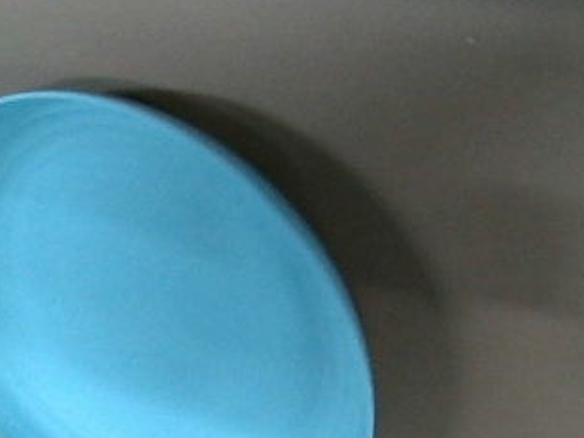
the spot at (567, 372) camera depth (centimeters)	23
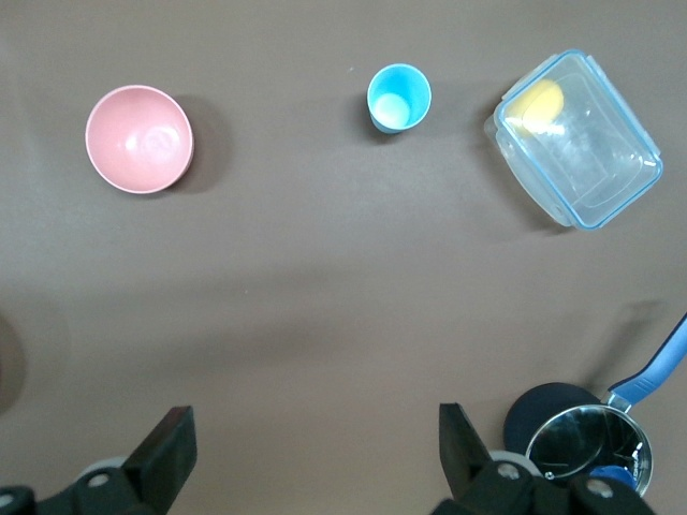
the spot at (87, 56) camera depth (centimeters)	57
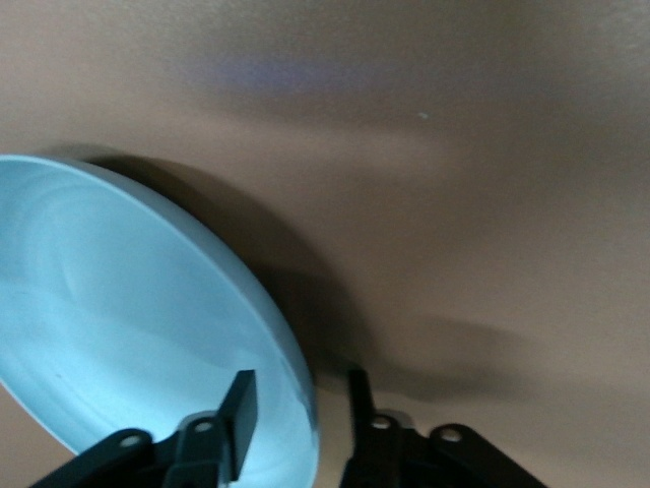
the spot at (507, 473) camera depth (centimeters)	9
